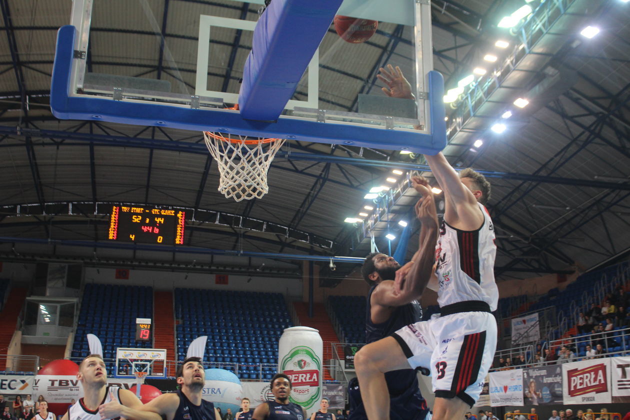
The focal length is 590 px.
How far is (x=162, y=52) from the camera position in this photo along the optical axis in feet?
18.3

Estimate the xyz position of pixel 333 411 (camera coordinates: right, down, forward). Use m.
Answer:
(0.69, 7.64, 22.41)

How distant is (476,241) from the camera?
3594 millimetres

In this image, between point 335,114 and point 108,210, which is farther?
point 108,210

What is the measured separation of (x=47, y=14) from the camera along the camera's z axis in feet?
44.8

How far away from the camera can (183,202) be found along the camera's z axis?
26.4 meters

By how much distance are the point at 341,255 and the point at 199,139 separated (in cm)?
986

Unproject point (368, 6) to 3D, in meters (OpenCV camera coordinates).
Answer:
(0.46, -1.74, 5.07)

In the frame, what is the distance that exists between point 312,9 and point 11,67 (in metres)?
14.8

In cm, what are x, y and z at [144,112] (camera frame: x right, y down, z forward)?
(-141, -81, 488)

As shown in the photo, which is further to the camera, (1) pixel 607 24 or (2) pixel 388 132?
(1) pixel 607 24

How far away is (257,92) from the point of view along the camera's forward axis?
4.76 m

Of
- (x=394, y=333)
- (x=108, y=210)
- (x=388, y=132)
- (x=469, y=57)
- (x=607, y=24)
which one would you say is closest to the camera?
(x=394, y=333)

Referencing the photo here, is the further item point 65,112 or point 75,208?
point 75,208

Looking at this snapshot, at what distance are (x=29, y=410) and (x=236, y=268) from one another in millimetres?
17352

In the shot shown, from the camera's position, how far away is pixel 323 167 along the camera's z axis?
21.7 meters

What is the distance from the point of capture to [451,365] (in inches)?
134

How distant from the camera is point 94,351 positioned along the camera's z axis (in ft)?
40.0

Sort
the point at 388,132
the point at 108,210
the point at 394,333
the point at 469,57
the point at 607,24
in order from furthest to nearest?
the point at 108,210 → the point at 469,57 → the point at 607,24 → the point at 388,132 → the point at 394,333

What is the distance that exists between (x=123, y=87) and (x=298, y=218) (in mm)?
21703

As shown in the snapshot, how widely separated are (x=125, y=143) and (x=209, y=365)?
9.72m

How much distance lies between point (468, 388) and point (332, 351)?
2500cm

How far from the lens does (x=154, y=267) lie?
31.0 meters
